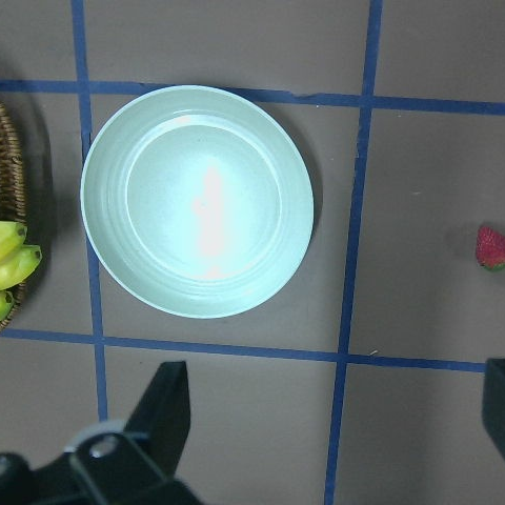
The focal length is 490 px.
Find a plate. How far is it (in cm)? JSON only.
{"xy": [197, 192], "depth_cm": 42.7}
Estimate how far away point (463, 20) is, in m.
0.385
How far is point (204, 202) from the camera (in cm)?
42.9
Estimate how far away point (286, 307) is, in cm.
46.1
